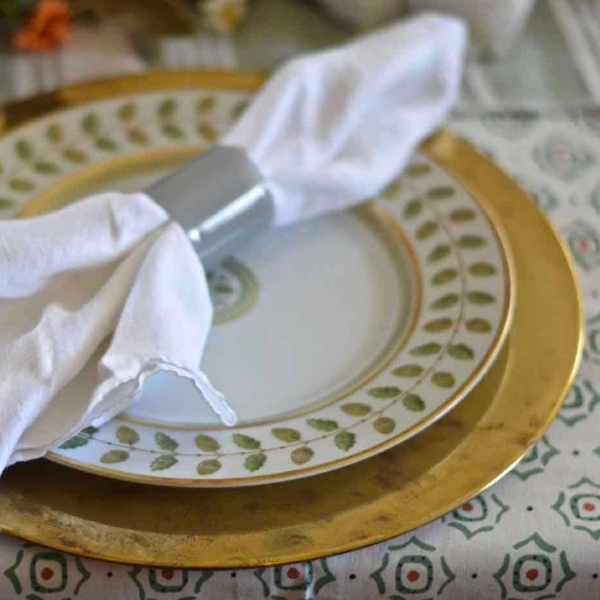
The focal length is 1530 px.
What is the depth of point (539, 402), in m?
0.65
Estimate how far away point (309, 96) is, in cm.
76.0
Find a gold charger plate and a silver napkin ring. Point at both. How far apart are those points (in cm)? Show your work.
Gold charger plate: pixel (325, 496), depth ≈ 61.6 cm
Silver napkin ring: pixel (217, 202), depth ≈ 69.0 cm
Gap in the image plane ≈ 13.0 cm
Depth gap = 69.0 - 61.6 = 7.4 cm
Straight-line distance = √(gap in the image plane² + depth gap²) = √(13.0² + 7.4²) = 15.0 cm
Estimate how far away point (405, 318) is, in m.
0.69
